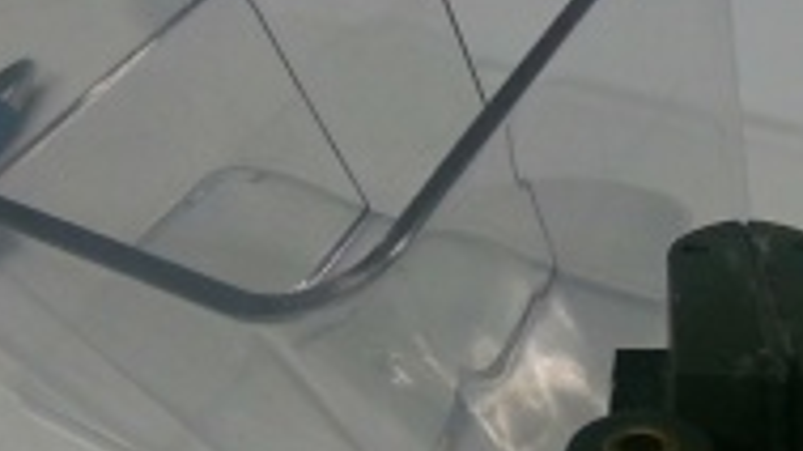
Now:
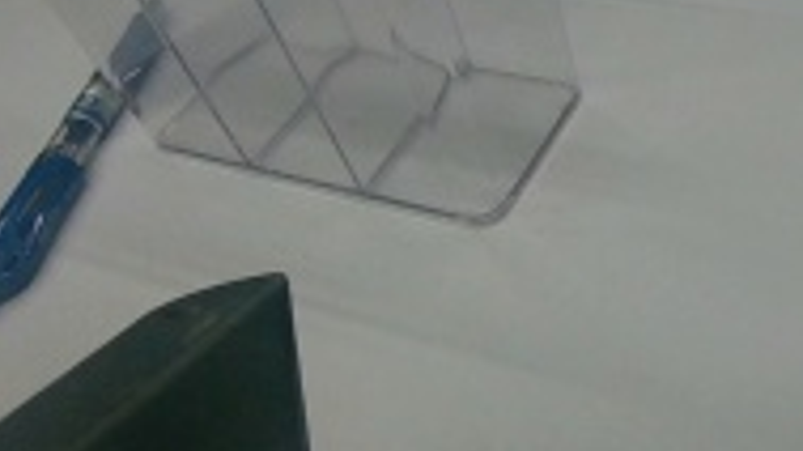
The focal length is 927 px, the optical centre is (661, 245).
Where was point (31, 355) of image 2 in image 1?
out of view
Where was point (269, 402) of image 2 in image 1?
on the gripper
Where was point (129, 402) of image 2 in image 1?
on the gripper
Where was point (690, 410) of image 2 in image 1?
out of view
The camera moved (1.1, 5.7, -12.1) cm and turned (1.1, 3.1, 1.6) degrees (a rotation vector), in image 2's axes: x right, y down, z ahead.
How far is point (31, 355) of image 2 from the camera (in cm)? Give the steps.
In image 1: out of view, so can't triangulate
Estimated depth ≈ 24.1 cm
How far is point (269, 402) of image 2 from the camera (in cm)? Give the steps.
In image 1: it moves with the camera, so can't triangulate
Estimated depth ≈ 7.8 cm
